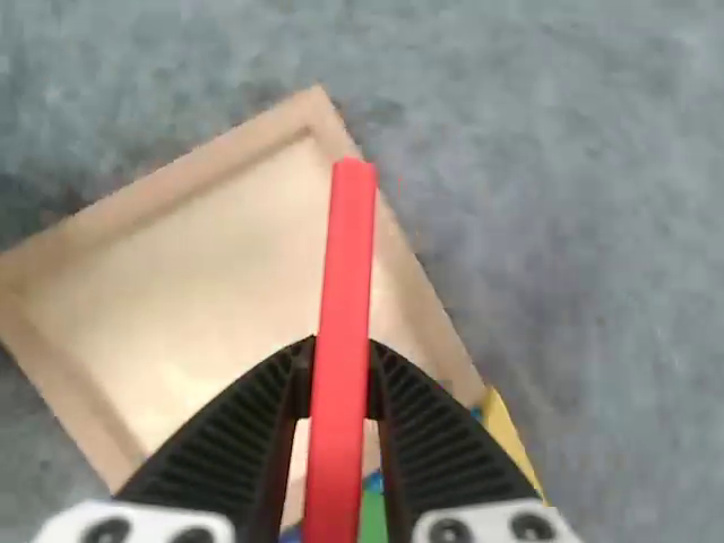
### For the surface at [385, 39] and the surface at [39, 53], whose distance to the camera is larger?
The surface at [385, 39].

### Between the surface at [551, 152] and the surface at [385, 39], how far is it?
My estimate is 0.075 m.

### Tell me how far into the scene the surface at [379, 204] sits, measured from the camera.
The camera is 0.170 m from the surface at [379, 204].

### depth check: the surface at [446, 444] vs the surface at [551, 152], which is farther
The surface at [551, 152] is further away.

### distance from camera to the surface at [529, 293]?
The camera is 0.197 m from the surface at [529, 293].

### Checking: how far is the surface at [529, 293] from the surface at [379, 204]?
Around 0.071 m.

